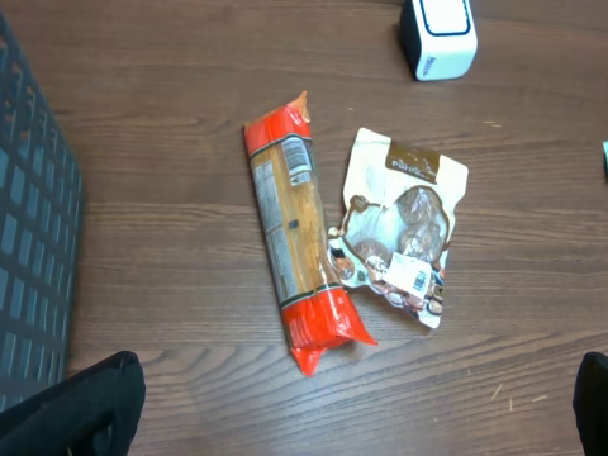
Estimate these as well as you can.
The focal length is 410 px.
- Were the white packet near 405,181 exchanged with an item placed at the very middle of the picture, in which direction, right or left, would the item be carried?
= right
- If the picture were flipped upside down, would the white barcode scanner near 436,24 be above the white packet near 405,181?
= no
